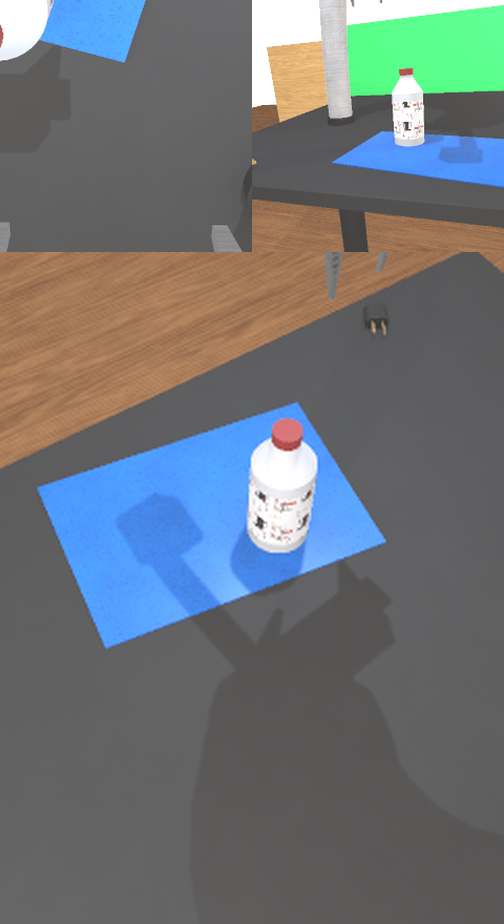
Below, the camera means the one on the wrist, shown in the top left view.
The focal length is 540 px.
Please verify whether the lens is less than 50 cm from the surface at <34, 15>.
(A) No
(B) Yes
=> B
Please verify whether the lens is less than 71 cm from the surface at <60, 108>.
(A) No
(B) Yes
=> B
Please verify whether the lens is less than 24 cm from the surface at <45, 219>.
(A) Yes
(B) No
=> B
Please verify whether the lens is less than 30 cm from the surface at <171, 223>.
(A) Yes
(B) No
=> B
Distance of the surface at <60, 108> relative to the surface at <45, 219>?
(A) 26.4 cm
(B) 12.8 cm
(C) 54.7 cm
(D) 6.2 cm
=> B
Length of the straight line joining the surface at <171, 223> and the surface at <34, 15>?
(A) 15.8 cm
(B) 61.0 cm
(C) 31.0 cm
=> C
